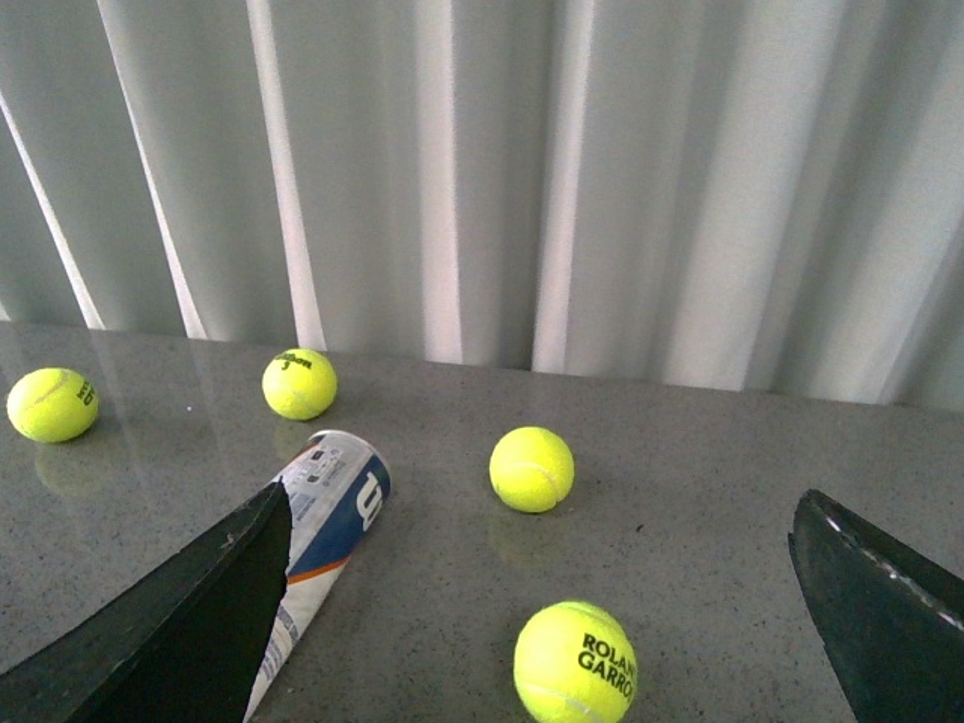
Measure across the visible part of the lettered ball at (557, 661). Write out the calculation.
True span ≈ 6.6 cm
Endpoints: (514, 661), (637, 661)
Span in pixels = 637 − 514 = 123 px
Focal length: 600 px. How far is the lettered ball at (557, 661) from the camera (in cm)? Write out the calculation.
Depth = focal length × true span ÷ span in pixels = 600 × 6.6 ÷ 123 = 32.2 cm
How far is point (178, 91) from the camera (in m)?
0.573
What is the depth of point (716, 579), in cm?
43.3
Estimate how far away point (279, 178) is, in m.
0.595
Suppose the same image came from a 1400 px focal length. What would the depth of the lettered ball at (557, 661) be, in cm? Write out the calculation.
Depth = focal length × true span ÷ span in pixels = 1400 × 6.6 ÷ 123 = 75.1 cm
